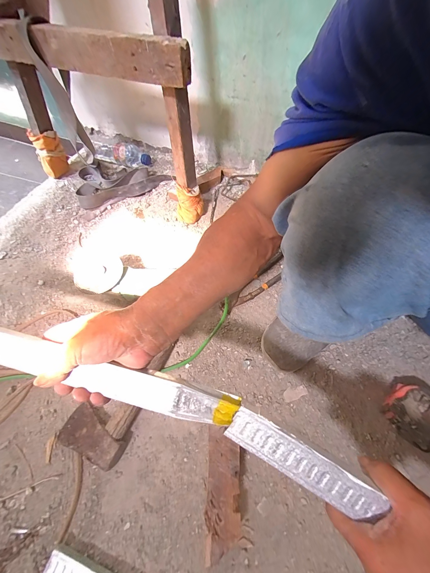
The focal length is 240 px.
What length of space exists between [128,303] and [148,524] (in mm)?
383

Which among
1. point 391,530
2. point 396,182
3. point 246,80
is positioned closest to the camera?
point 396,182

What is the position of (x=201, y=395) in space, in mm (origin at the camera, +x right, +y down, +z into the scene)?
(-14, 112, 252)

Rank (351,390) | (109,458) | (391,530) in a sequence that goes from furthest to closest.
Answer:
1. (351,390)
2. (109,458)
3. (391,530)

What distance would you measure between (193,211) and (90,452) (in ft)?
1.77

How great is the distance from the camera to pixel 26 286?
0.59m

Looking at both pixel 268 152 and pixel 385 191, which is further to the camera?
pixel 268 152

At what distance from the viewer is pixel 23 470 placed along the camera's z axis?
0.40 metres

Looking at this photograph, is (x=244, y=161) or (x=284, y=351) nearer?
(x=284, y=351)

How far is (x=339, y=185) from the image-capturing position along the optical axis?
161mm

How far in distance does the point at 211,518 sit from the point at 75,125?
2.725 feet

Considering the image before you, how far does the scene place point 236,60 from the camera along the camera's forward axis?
1.780 feet

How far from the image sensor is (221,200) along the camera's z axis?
703mm

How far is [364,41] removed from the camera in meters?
0.15

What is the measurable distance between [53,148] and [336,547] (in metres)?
1.05

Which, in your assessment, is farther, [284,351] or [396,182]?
[284,351]

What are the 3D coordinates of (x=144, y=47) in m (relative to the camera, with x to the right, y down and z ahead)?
(-0.112, -0.379, 0.387)

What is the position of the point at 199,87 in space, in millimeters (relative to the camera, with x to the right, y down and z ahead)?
(-39, -500, 613)

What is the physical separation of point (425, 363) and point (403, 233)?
1.564 ft

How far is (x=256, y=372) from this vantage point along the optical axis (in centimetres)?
46.5

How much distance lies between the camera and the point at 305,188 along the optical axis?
0.19 meters

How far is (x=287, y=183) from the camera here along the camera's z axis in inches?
9.28

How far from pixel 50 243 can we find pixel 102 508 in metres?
0.60
